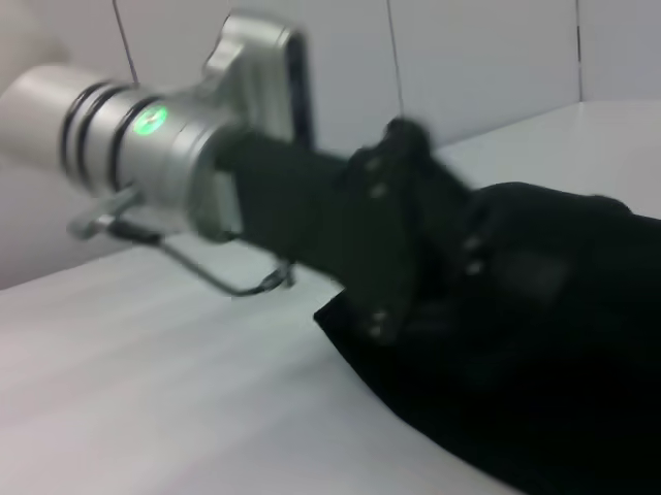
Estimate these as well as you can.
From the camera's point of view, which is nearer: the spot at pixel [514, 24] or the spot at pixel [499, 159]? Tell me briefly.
The spot at pixel [499, 159], it seems.
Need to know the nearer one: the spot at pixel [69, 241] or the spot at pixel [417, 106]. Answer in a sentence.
The spot at pixel [69, 241] is in front.
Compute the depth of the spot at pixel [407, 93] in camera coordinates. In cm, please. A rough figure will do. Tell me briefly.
Maybe 99 centimeters.
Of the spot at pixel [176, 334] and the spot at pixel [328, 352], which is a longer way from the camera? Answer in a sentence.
My answer is the spot at pixel [176, 334].
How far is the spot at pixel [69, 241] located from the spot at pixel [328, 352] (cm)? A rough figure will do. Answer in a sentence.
It comes to 50 centimeters.
